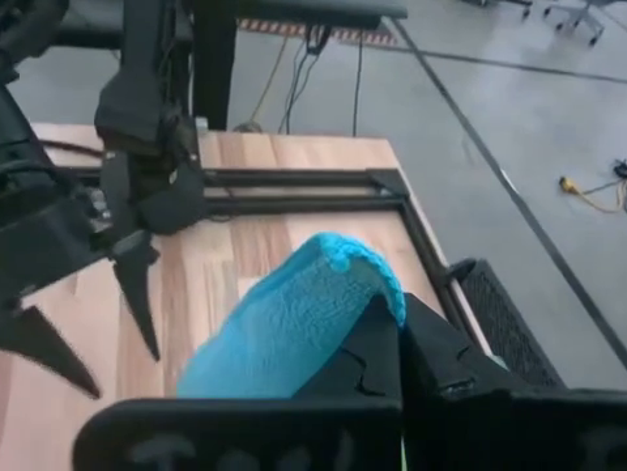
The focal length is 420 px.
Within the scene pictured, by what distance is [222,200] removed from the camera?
59.4cm

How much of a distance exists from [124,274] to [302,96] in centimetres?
237.0

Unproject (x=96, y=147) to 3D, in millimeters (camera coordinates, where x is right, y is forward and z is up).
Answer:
(-305, 620, 124)

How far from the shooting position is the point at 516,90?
318.6 centimetres

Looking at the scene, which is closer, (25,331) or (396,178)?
(25,331)

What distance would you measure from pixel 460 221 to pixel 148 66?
1.85 m

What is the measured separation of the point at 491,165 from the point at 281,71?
137.0 cm

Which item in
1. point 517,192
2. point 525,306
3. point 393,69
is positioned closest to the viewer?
point 525,306

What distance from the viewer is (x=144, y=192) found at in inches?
21.05

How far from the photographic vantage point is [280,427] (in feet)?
0.12

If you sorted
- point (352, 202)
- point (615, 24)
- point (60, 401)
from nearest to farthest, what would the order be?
point (60, 401), point (352, 202), point (615, 24)

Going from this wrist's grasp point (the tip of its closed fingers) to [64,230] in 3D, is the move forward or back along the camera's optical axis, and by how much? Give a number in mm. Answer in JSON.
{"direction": "forward", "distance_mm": 109}

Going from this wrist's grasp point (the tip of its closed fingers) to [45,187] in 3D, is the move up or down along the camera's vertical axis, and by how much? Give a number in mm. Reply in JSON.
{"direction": "up", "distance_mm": 44}

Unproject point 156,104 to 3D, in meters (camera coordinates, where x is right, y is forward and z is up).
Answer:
(-0.160, 0.446, 0.134)

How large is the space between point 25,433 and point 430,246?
20.26 inches

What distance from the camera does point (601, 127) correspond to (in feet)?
10.19

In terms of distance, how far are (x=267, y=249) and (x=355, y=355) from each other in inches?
20.17

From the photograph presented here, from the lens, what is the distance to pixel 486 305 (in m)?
0.95

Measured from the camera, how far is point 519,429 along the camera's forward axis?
0.04 m

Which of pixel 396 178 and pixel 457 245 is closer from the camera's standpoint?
pixel 396 178

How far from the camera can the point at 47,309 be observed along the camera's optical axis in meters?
0.46

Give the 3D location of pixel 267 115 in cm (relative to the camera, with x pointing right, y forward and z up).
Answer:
(-23.7, 224.0, 62.4)

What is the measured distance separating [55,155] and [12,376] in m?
0.31

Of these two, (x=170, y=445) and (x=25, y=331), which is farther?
(x=25, y=331)

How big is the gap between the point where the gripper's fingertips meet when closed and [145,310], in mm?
230

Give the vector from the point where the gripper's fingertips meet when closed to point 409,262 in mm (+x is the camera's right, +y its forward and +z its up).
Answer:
(124, 512, -21)

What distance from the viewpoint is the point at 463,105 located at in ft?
9.34
